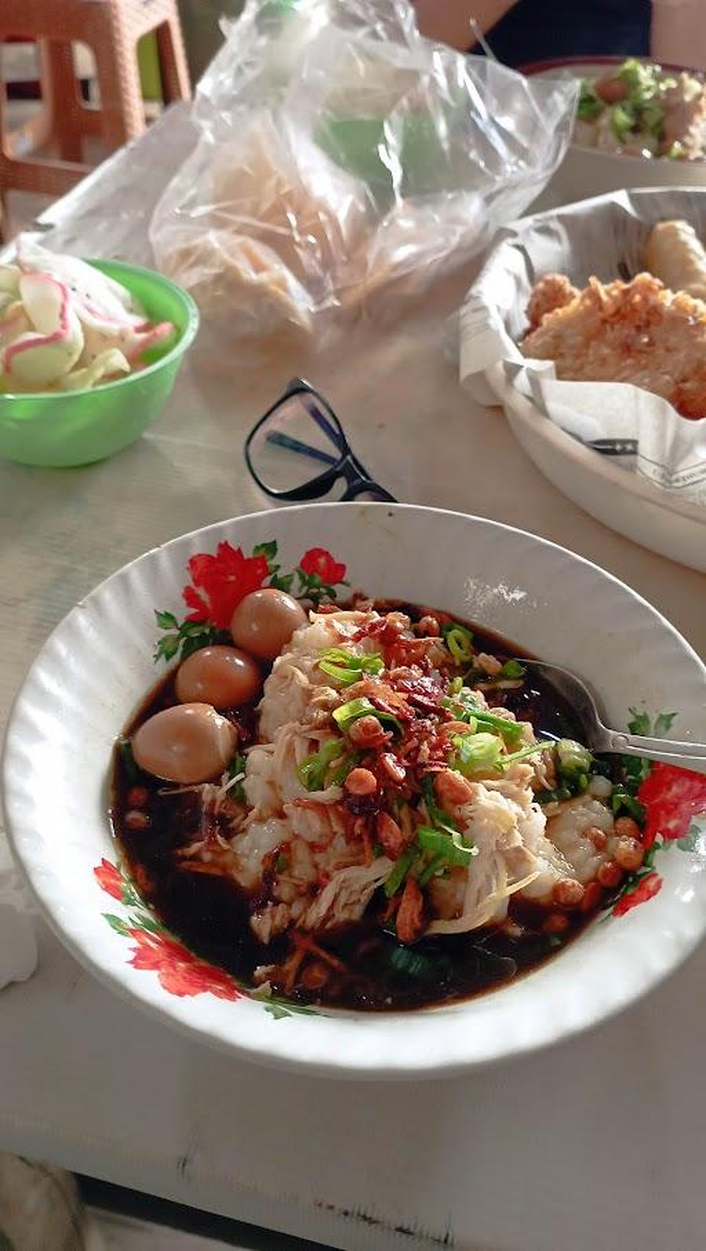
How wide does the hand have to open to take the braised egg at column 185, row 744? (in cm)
My estimate is 2.5cm.
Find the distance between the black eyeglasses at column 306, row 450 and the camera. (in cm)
About 59.2cm from the camera.
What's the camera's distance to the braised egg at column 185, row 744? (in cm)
That's 42.9cm.
